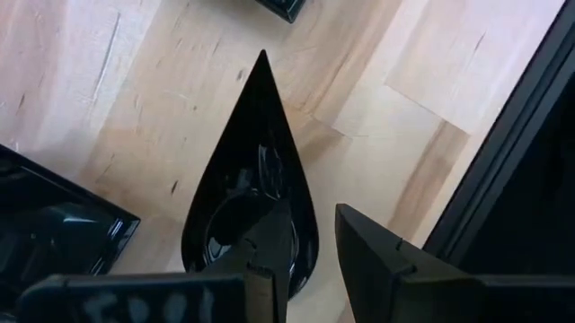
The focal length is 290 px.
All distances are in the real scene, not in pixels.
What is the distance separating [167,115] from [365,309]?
9.1 cm

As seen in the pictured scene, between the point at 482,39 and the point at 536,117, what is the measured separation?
0.141 feet

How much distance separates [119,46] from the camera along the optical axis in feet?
0.331

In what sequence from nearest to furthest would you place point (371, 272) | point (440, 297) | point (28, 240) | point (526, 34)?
point (440, 297), point (371, 272), point (28, 240), point (526, 34)

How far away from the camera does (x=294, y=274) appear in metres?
0.109

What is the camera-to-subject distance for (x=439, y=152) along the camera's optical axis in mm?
123

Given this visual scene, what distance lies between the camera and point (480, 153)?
4.92 inches

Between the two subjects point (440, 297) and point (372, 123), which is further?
point (372, 123)

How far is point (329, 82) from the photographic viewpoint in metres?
0.112

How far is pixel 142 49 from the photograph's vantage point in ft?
0.335

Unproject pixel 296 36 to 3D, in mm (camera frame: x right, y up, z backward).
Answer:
(2, 48, -108)

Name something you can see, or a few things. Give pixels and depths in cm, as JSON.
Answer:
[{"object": "black teardrop plate", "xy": [252, 170], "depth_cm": 10.6}, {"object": "square plate", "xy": [54, 215], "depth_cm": 9.7}]

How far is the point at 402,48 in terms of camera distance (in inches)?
4.47

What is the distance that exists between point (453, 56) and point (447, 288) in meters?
0.105

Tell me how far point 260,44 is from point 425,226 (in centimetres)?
10.3

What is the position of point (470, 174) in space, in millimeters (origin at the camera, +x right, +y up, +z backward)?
(78, -4, -126)

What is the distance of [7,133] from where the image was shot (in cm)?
10.1

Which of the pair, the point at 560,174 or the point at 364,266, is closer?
the point at 364,266
